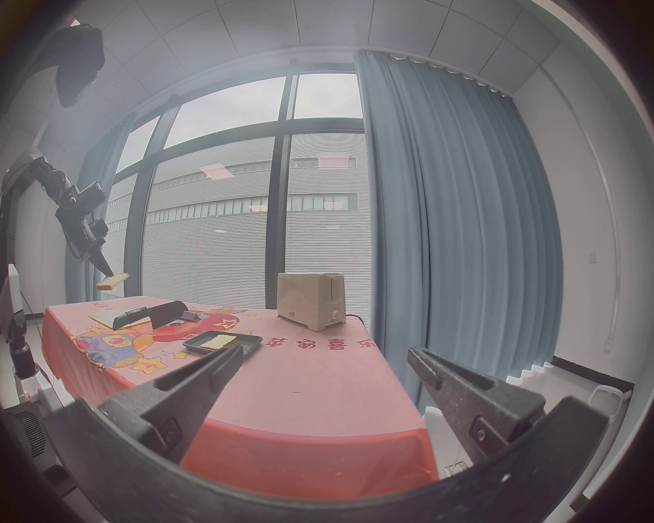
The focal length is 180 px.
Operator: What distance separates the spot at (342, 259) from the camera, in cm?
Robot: 103.2 cm
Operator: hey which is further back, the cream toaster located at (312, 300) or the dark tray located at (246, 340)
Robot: the cream toaster
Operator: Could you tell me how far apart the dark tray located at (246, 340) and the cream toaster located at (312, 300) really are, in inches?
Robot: 7.9 in
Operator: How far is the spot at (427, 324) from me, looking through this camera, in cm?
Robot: 83.4 cm
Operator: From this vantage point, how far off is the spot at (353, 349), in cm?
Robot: 35.5 cm
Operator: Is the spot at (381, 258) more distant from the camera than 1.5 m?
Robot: no
